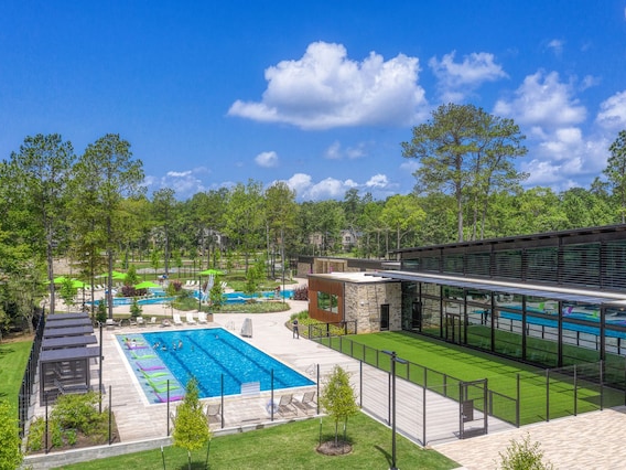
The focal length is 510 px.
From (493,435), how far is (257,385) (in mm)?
9245

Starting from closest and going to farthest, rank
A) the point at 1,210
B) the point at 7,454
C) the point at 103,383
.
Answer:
the point at 7,454 < the point at 103,383 < the point at 1,210

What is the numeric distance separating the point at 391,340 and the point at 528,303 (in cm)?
906

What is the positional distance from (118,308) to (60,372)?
26.7 m

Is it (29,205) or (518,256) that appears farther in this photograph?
(29,205)

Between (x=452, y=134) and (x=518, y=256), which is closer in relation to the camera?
(x=518, y=256)

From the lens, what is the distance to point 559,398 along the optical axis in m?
19.0

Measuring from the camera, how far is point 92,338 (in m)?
24.2

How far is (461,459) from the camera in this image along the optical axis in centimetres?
1419

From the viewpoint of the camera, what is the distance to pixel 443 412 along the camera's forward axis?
18062 millimetres

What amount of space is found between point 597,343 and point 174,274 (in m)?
65.7

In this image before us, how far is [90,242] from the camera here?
3804 cm

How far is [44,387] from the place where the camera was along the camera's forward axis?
850 inches

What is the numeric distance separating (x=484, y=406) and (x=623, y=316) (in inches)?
308

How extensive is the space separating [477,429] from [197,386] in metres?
12.7

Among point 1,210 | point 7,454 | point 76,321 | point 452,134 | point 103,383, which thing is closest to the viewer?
point 7,454

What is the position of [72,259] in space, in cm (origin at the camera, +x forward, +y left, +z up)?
(4156, 1940, -200)

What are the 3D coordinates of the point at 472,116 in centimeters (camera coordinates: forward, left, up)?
(4657, -1459, 1084)

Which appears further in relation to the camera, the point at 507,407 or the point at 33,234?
the point at 33,234

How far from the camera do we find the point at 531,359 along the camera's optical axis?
24056 mm

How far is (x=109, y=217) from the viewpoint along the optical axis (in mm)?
39151

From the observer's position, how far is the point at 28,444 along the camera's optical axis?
1543 cm

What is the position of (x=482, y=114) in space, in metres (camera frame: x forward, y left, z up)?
(46.80, -15.58, 11.10)
